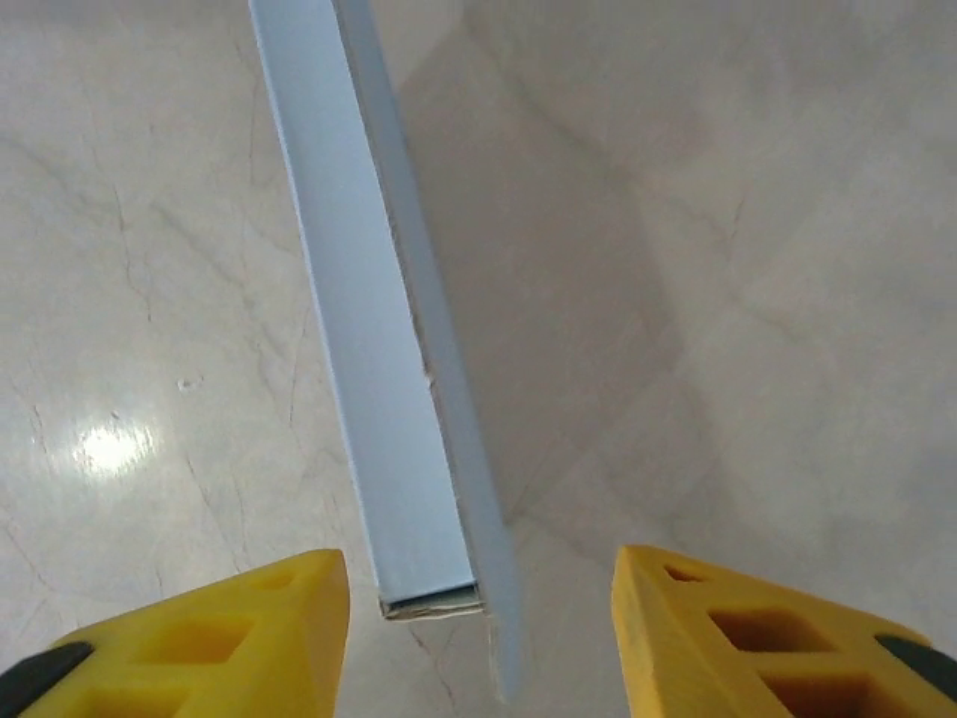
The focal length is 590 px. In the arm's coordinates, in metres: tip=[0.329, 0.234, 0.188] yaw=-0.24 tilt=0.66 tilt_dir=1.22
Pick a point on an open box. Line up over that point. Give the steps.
Open box: pixel (376, 376)
Going straight down, the gripper lands at: (466, 550)
Offset right in the picture ≈ -0.021 m
Offset up in the picture ≈ 0.041 m
Picture right, in the arm's axes = (cos(yaw), sin(yaw)) = (cos(-0.24), sin(-0.24)) = (0.971, -0.238)
Picture up, in the arm's axes = (-sin(yaw), cos(yaw)) = (0.238, 0.971)
Move = offset right * picture right + offset up * picture up = -0.021 * (0.971, -0.238) + 0.041 * (0.238, 0.971) = (-0.011, 0.045) m
Goal = tip + move = (0.329, 0.234) + (-0.011, 0.045) = (0.318, 0.279) m
Distance to move = sqrt((-0.011)^2 + 0.045^2) = 0.046 m
Lined up before the move (within 0.02 m)? 0.046 >= 0.02, so no
